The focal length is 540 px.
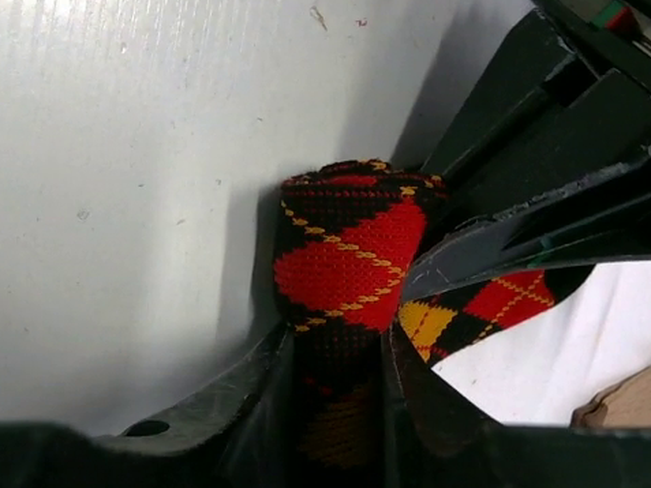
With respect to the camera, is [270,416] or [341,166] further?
[341,166]

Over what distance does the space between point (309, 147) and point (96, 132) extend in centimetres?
5.3

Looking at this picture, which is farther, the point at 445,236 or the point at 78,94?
the point at 445,236

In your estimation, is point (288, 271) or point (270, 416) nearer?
point (270, 416)

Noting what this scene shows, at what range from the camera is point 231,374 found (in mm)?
103

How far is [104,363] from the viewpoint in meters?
0.120

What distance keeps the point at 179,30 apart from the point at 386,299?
75mm

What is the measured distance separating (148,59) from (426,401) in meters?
0.085

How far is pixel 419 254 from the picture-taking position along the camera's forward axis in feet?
0.476

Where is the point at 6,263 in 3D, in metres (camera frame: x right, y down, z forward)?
(-0.060, 0.004, 0.103)

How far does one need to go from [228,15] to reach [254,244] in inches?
2.11

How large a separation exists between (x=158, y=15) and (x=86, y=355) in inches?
2.84

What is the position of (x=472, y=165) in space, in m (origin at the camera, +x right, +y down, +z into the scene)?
(0.039, -0.021, 0.141)

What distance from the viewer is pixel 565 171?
0.119 meters

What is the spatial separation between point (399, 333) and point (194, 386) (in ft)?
0.176

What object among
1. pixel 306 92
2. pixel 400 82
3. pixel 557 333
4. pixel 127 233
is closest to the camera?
pixel 127 233

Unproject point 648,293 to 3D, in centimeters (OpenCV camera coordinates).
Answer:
(23.3, 3.6, 37.0)

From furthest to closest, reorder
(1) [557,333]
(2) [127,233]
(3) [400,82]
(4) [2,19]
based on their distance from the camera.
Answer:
(1) [557,333], (3) [400,82], (2) [127,233], (4) [2,19]

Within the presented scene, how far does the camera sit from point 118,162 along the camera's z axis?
0.367 feet

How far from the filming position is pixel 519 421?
27.6cm

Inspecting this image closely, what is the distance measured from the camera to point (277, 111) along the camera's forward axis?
0.133 metres

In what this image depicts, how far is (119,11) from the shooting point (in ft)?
0.345

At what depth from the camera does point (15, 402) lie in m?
0.110
